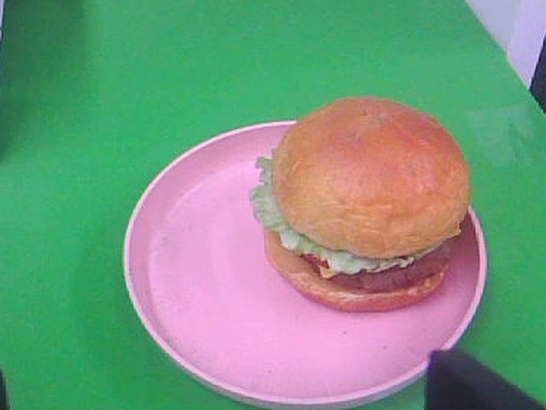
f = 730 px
Query: Let me know whether the golden bun @ (370,177) exceeds 10 inches in width. (yes/no)
Result: no
Query: Report the depth value at the golden bun @ (370,177). Don't use digits.
Result: fifteen inches
Query: What's the range from the camera to the pink plate @ (213,303)? Don't use digits.
Result: seventeen inches
